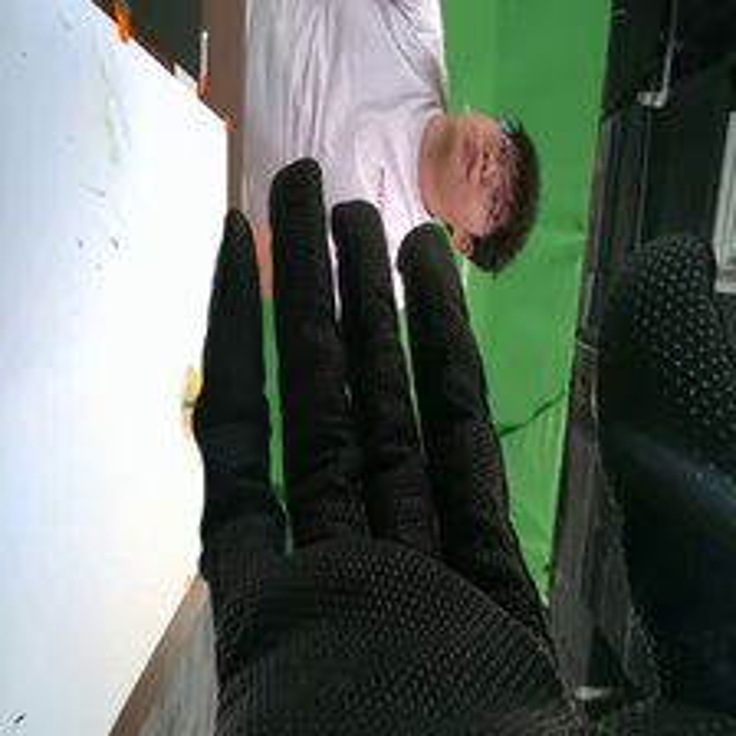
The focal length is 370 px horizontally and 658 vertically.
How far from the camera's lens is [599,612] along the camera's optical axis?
2.329 meters

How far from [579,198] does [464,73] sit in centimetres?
51.3

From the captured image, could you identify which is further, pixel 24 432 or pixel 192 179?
pixel 192 179

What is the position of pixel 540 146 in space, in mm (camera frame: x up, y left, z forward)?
(458, -626, 1368)

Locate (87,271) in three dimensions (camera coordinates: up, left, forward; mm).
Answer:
(35, 185, 240)

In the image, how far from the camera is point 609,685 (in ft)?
7.323

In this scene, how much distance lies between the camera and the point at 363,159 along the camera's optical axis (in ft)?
2.730

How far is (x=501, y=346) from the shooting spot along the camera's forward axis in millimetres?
1522

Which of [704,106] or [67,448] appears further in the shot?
[704,106]

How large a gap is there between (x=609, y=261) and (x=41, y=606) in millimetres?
2922

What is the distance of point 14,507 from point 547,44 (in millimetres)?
1564

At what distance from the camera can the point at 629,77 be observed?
7.420ft

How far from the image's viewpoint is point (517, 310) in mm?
1480

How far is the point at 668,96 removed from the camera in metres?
2.102

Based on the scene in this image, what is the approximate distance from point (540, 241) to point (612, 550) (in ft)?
4.892

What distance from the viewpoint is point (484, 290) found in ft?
4.940

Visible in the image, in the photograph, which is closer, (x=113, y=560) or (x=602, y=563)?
(x=113, y=560)
